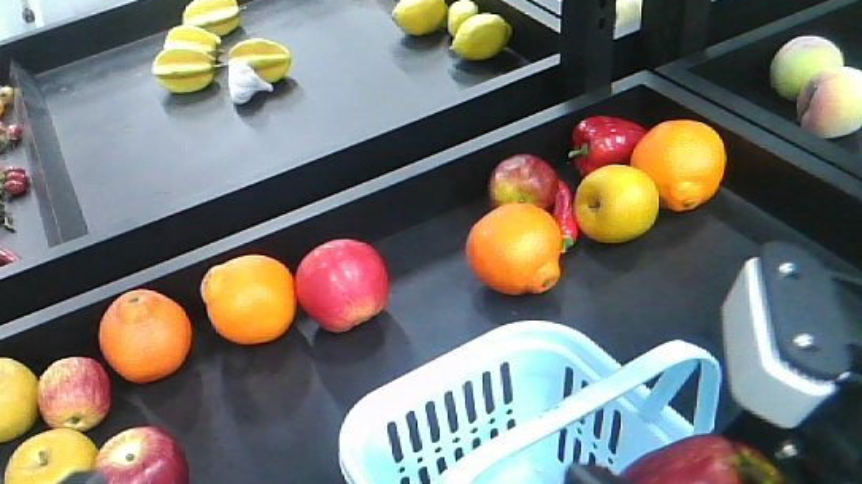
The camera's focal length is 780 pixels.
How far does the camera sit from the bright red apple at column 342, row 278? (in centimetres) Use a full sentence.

From where the picture was taken, the bright red apple at column 342, row 278 is about 75.8 centimetres away.

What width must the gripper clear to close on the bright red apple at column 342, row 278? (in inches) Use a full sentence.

The physical width of the bright red apple at column 342, row 278 comes out to 3.6 inches.

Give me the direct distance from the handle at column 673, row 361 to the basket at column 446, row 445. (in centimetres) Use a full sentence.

The straight-line distance between the handle at column 673, row 361 and the basket at column 446, row 445 is 22.5 centimetres.

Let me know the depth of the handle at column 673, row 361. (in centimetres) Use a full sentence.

In this image, the depth of the handle at column 673, row 361 is roughly 40.7 centimetres.

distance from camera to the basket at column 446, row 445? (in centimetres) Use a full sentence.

The basket at column 446, row 445 has a depth from the camera of 60.0 centimetres.

